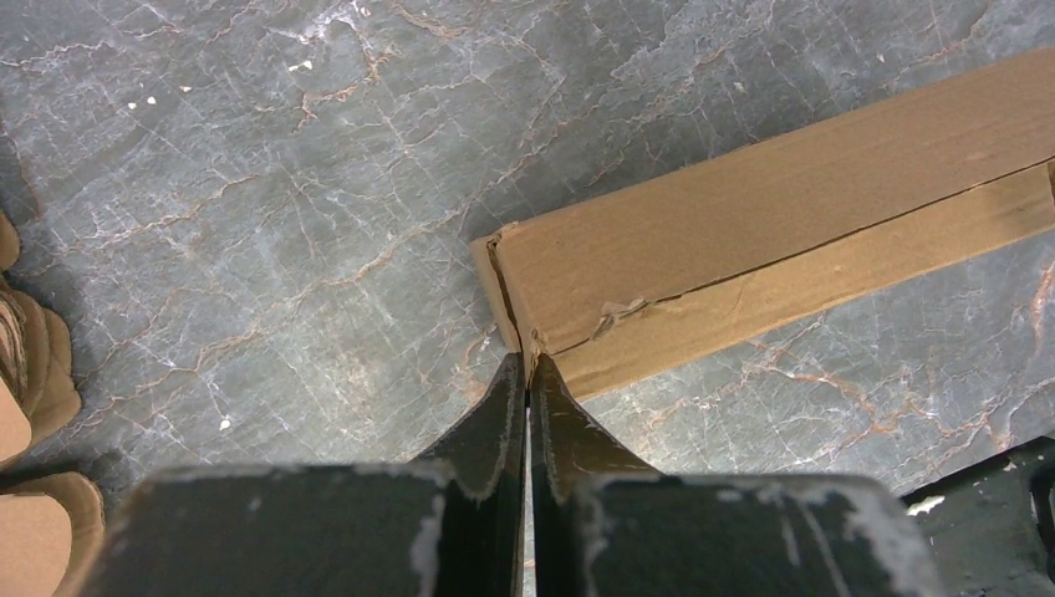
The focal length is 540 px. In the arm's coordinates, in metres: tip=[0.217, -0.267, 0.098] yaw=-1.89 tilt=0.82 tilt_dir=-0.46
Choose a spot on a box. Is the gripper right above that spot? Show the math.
Box: at (638, 279)
Going straight down, the gripper lands at: (501, 329)
Gap right in the picture ≈ 0.029 m
Gap up in the picture ≈ 0.024 m
Picture right, in the arm's axes = (cos(yaw), sin(yaw)) = (cos(-1.89), sin(-1.89)) = (-0.314, -0.949)
Picture up, in the arm's axes = (-sin(yaw), cos(yaw)) = (0.949, -0.314)
Move = gap right × picture right + gap up × picture up = 0.029 × (-0.314, -0.949) + 0.024 × (0.949, -0.314) = (0.014, -0.035) m
New position = tip + move = (0.217, -0.267) + (0.014, -0.035) = (0.231, -0.302) m
Distance to move = √(0.014² + (-0.035)²) = 0.038 m
Lined up (within 0.02 m)? 0.038 ≥ 0.02, so no
